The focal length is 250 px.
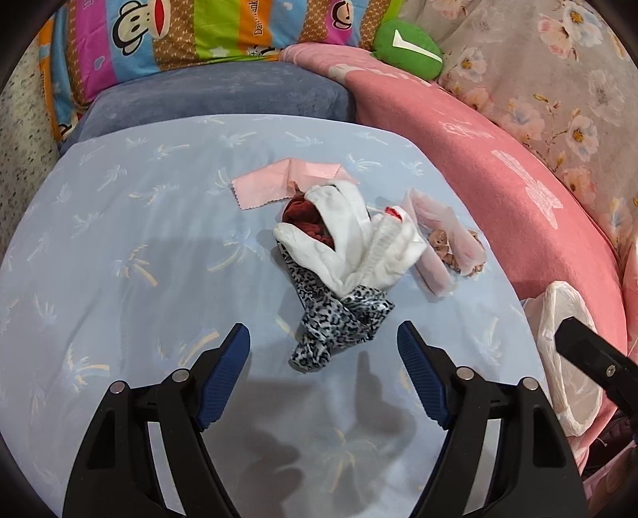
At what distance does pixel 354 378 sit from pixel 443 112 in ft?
2.058

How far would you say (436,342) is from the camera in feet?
0.575

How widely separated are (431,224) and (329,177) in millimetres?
120

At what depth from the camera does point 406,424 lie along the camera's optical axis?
0.438 ft

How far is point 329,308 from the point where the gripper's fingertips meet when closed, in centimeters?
1.0

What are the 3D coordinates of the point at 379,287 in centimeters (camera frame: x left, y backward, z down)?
(-3.8, -16.7, 1.9)

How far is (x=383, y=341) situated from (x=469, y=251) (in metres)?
0.116

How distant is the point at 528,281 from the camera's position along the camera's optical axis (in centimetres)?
34.0

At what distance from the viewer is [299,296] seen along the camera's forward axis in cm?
17.0

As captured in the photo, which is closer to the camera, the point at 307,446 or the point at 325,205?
the point at 307,446

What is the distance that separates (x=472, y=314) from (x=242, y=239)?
0.715ft

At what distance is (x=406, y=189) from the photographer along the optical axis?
288 mm

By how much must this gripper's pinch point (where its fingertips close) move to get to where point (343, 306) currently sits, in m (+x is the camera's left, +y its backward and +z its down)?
(-0.011, -0.006, -0.009)

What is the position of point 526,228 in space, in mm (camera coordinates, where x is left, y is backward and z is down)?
(-359, -325, -57)

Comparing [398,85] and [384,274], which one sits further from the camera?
[398,85]

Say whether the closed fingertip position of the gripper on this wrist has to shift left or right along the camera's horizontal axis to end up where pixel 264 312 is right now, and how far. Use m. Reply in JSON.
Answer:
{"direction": "left", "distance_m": 0.040}

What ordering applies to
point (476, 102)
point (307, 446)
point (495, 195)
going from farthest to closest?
point (476, 102) > point (495, 195) > point (307, 446)

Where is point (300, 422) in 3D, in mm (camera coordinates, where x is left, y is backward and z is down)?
(14, -124, 98)

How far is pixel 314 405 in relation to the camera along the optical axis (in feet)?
0.434

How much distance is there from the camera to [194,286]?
0.158 meters

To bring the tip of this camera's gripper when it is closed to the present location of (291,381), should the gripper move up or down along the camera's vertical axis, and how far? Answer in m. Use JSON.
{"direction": "down", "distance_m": 0.040}

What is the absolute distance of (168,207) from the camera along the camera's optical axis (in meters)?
0.191

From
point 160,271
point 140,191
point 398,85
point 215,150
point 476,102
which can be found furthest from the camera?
point 476,102

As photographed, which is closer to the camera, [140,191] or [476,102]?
[140,191]

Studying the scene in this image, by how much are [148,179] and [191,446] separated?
0.876ft

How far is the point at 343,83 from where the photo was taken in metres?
0.561

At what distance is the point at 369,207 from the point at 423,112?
1.206 feet
